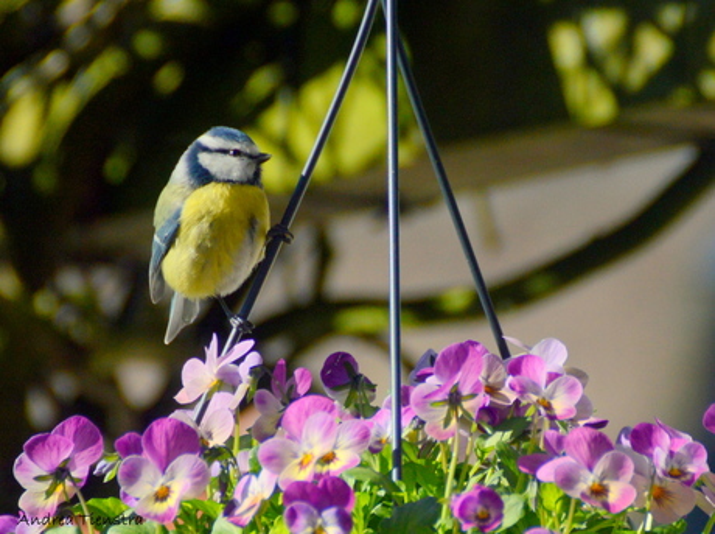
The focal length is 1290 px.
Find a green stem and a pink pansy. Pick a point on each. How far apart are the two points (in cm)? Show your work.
Green stem: pixel (449, 477), depth ≈ 57.0 cm
Pink pansy: pixel (316, 449), depth ≈ 56.0 cm
Gap in the image plane ≈ 6.0 cm
Depth gap = 57.0 - 56.0 = 1.0 cm
Total distance = √(gap in the image plane² + depth gap²) = √(6.0² + 1.0²) = 6.1 cm
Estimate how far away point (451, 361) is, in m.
0.582
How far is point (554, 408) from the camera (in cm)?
59.2
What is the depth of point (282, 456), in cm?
55.8
